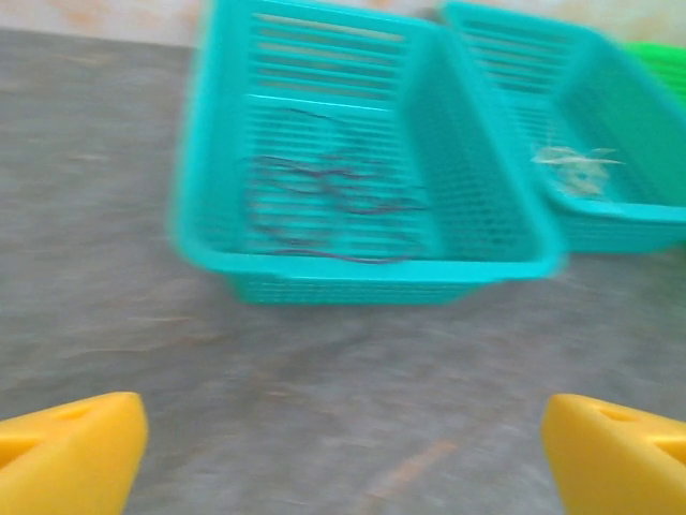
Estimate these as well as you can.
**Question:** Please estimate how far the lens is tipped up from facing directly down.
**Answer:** Roughly 38 deg

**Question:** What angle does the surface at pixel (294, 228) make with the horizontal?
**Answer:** Roughly 0 deg

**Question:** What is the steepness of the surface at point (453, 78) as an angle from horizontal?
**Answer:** Roughly 75 deg

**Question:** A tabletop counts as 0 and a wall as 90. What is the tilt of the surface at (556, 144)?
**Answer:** Roughly 4 deg

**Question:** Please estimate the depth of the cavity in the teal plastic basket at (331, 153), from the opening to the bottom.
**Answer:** Roughly 0.101 meters

